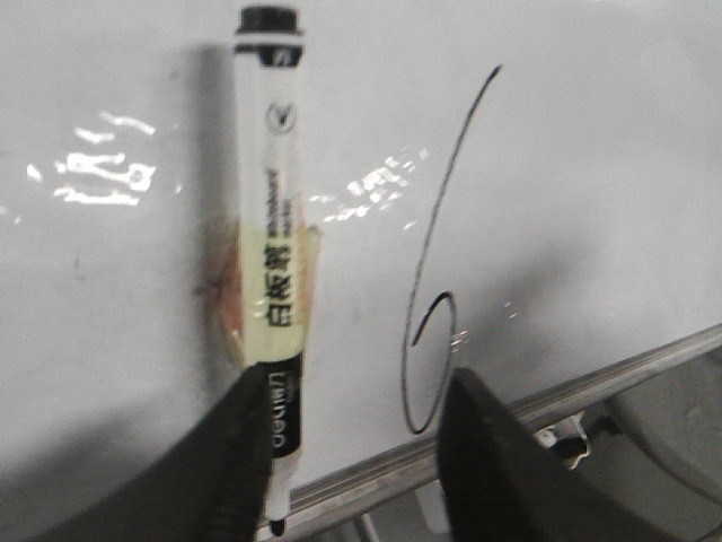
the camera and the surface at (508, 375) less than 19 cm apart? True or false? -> False
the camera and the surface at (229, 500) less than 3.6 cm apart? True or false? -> False
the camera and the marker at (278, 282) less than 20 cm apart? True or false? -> True
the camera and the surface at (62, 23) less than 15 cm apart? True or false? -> True
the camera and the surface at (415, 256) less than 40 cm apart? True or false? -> True
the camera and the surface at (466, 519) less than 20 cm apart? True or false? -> True
